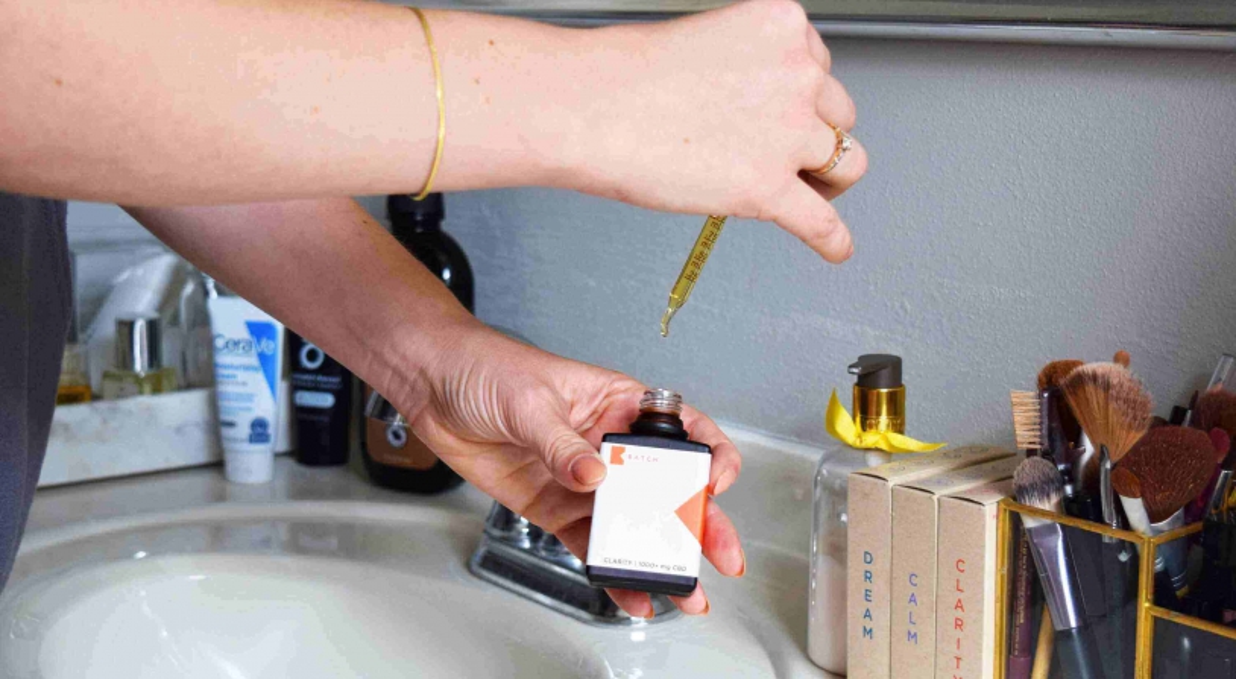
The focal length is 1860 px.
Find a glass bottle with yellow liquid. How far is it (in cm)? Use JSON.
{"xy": [138, 360], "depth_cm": 115.8}
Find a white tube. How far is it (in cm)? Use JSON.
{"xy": [246, 386], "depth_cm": 115.3}
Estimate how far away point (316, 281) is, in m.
0.849
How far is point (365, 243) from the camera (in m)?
0.862
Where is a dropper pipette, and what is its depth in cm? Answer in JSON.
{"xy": [691, 269], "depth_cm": 82.8}
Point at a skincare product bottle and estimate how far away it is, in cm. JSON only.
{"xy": [394, 433], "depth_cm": 111.3}
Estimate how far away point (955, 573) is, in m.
0.792
